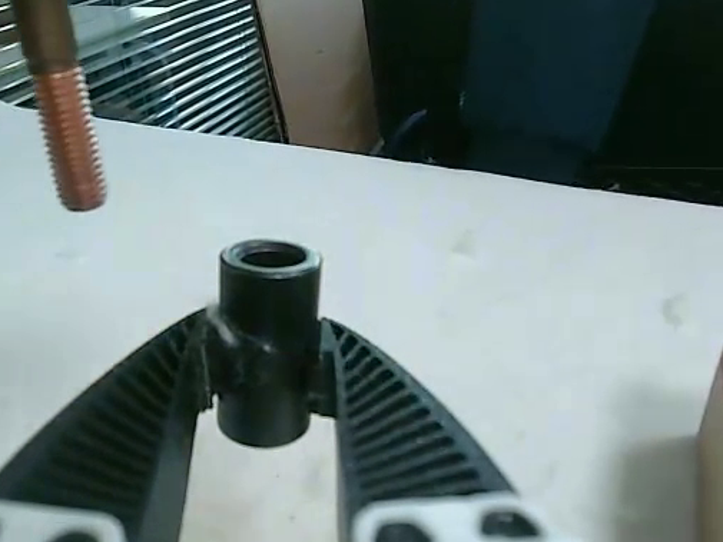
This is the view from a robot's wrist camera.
The actual length of the sleeve is close to 4 centimetres.
The camera depth at the sleeve is 13 centimetres.
For the sleeve, the width is 2 centimetres.
